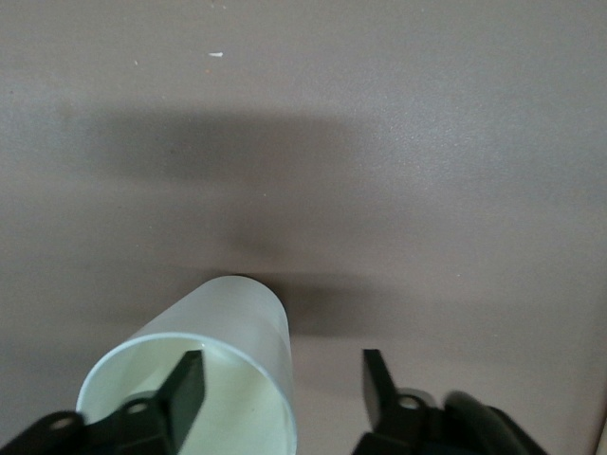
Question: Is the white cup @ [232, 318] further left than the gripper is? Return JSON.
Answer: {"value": true}

